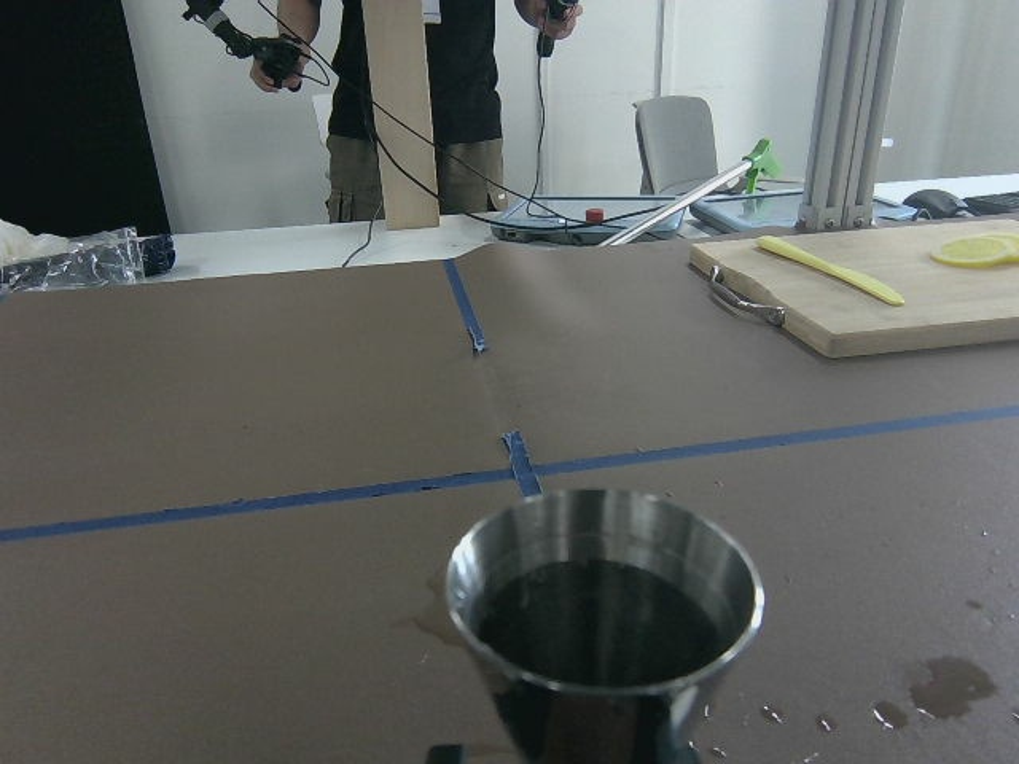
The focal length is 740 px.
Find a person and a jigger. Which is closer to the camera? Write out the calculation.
Person: pixel (465, 93), depth ~ 158.3 cm
Jigger: pixel (601, 588), depth ~ 14.2 cm
Comparison: 14.2 < 158.3
Answer: jigger
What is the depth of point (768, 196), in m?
1.267
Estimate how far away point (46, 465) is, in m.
0.389
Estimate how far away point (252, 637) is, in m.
0.270
